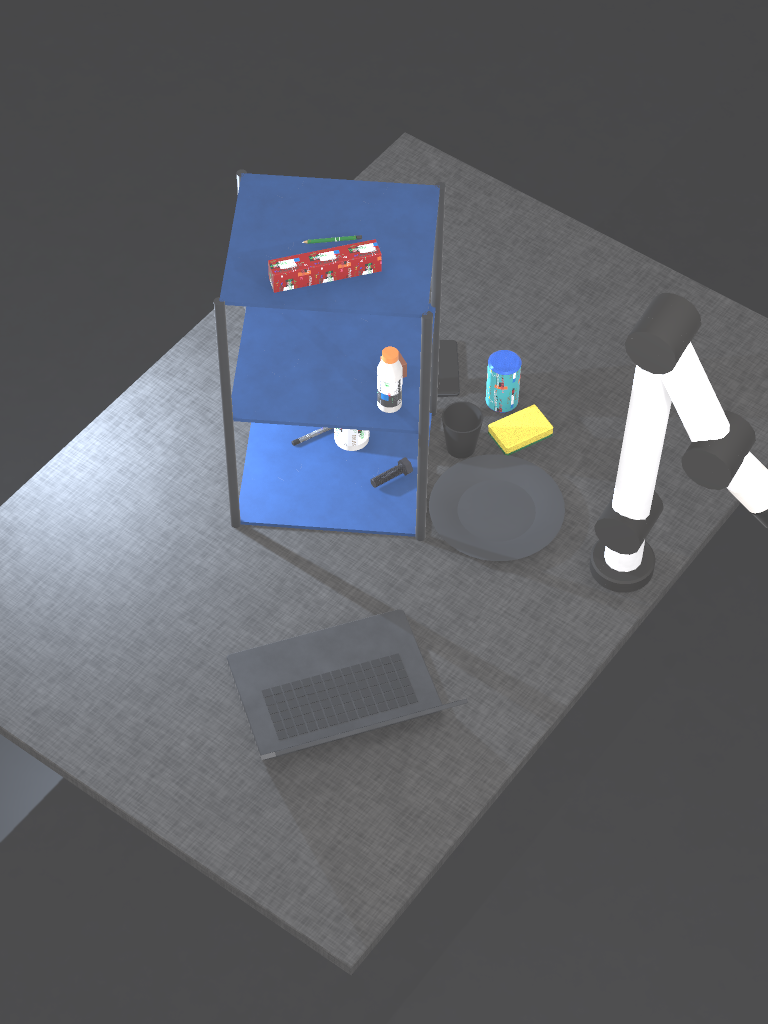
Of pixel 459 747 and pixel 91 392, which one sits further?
pixel 91 392

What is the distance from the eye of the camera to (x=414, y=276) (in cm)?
390.1

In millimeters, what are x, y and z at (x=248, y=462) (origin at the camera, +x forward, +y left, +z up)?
(4438, 266, 97)

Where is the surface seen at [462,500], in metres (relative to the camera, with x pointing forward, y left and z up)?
(4.389, -0.152, 0.022)

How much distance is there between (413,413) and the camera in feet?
13.499

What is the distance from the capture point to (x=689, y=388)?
3770 mm

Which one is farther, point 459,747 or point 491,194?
point 491,194

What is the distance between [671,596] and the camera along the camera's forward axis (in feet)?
16.920

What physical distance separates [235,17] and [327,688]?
112.98 inches

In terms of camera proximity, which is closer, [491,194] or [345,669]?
[345,669]

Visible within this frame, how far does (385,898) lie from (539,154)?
2.752 m

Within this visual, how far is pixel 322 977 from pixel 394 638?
32.30 inches

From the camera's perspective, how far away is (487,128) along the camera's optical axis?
6.111 meters

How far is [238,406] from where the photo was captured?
4.122m

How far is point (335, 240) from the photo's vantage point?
394.7 cm

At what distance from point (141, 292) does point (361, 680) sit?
1.914 metres

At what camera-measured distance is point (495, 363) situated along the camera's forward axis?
14.601 ft
